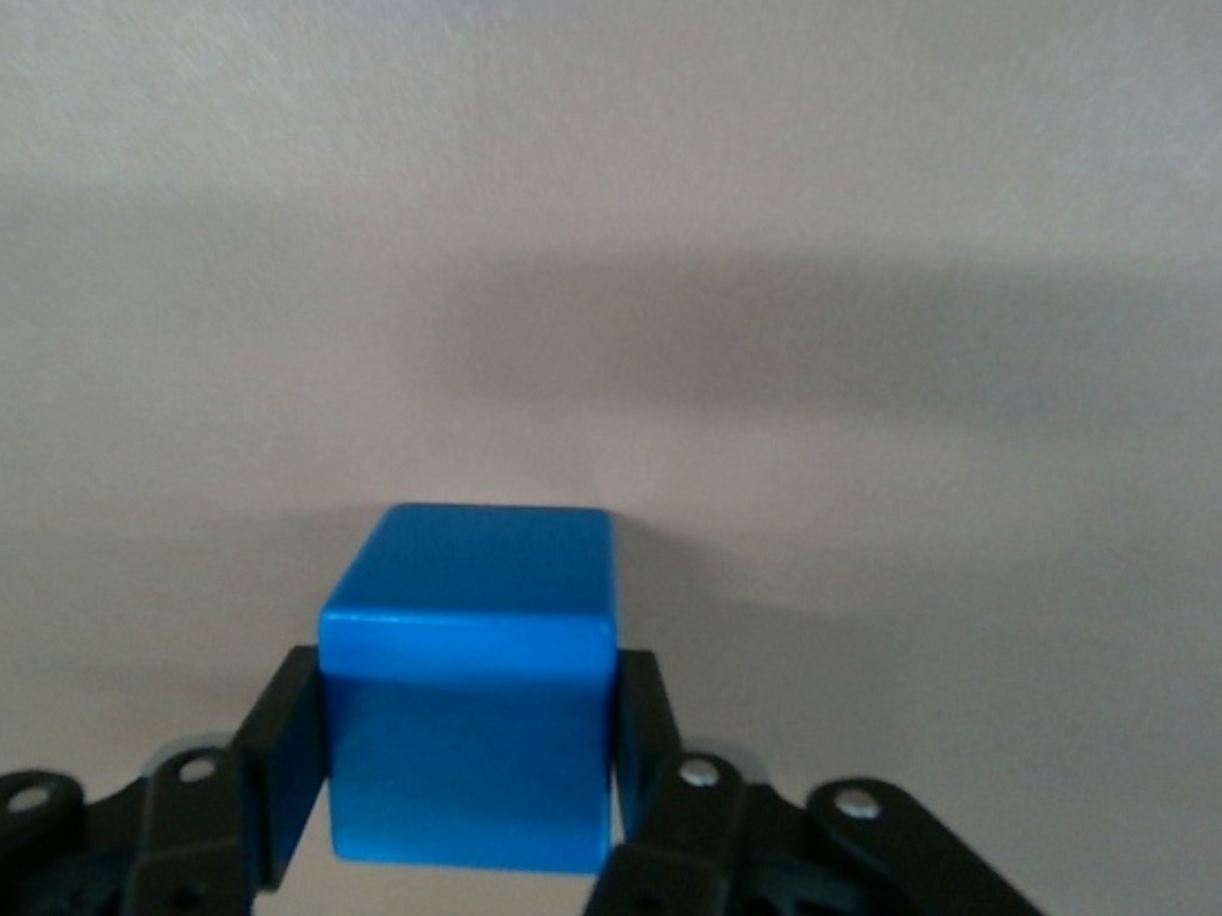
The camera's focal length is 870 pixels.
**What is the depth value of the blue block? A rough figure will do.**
Its depth is about 5 in.

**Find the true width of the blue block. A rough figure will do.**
2 in wide.

